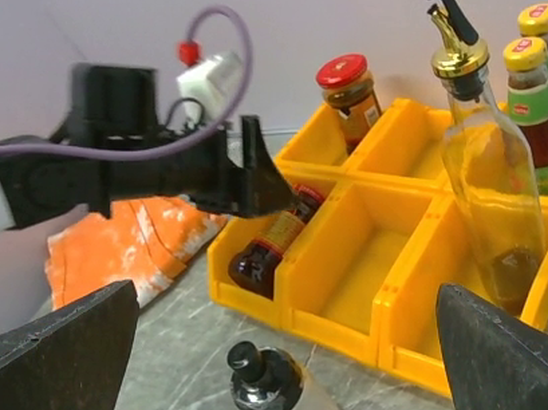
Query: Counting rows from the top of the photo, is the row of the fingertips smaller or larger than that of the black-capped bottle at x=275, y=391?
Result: Smaller.
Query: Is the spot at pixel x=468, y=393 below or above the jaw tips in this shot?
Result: Below.
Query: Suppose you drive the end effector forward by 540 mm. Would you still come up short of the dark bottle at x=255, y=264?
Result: No.
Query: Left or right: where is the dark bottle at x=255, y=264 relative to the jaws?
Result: Left.
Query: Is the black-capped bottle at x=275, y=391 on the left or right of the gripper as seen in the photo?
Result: Left.
